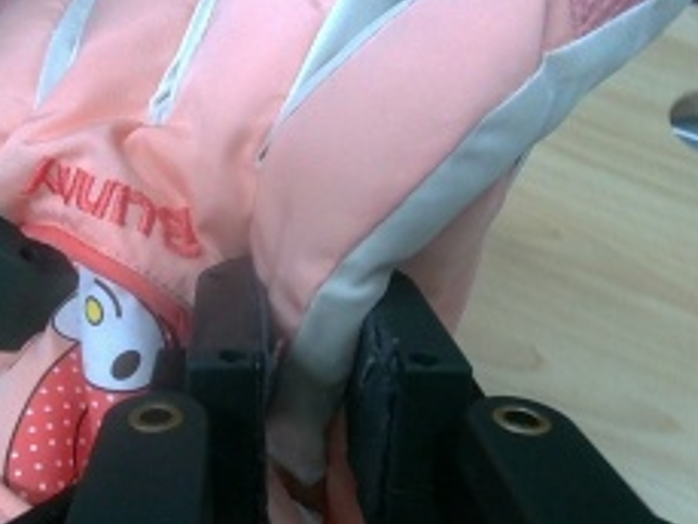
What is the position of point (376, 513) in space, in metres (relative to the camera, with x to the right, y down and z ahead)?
(0.003, 0.031, 0.082)

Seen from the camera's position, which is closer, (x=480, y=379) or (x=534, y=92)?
(x=534, y=92)

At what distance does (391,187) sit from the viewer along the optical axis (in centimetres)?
8.3

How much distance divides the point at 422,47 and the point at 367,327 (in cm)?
3.5

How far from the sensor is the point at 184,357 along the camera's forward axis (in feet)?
0.287

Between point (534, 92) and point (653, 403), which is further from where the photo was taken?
point (653, 403)

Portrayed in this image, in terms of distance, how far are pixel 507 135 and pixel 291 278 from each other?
0.032 metres

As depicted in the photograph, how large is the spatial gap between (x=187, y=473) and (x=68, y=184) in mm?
51

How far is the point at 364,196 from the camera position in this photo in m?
0.084

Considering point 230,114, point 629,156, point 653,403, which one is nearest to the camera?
point 230,114

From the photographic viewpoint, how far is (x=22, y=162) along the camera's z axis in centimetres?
8.8

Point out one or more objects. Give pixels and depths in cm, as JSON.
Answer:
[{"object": "glove", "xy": [321, 117], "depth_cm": 8.5}]

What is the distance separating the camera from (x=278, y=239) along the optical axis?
0.299 ft

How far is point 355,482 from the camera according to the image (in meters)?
0.097

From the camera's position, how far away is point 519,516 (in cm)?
6.0

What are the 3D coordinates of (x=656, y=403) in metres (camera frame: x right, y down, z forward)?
(0.113, 0.054, 0.269)

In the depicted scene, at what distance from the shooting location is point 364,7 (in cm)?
8.9

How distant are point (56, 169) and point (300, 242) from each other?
3.7 centimetres
